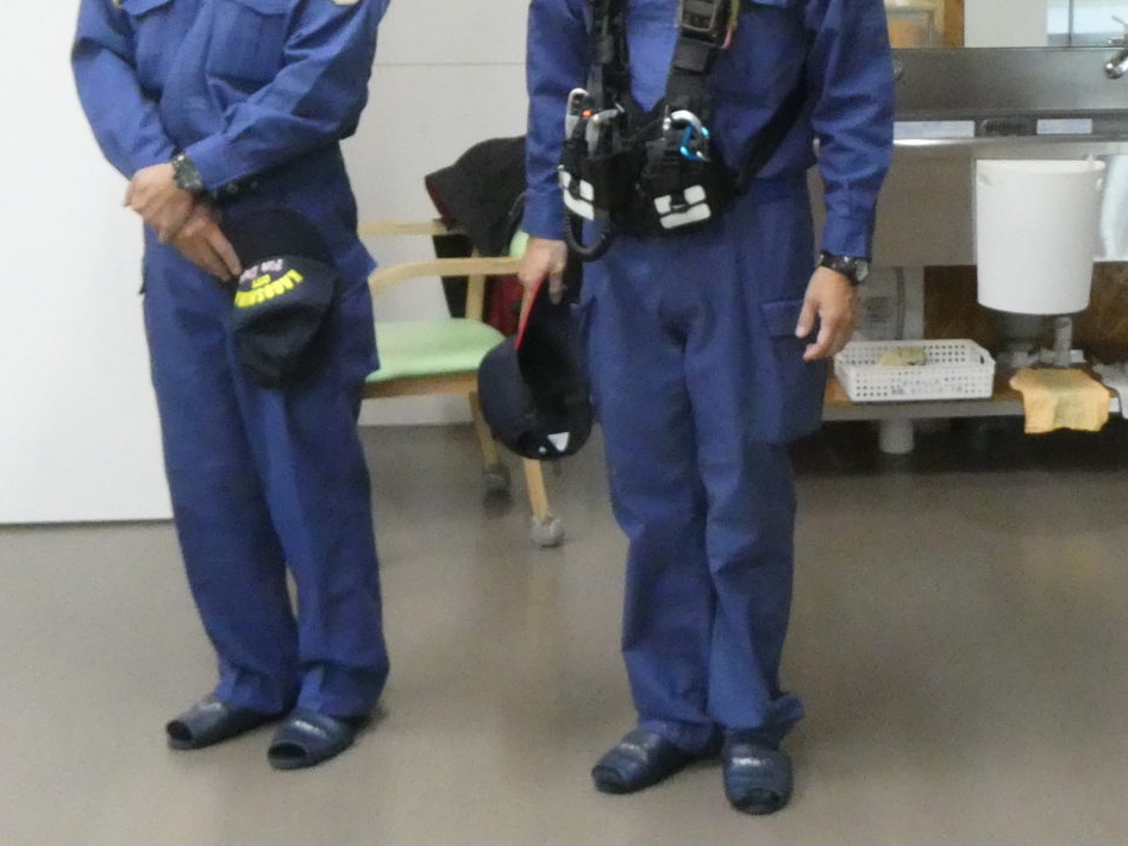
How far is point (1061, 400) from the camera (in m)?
5.319
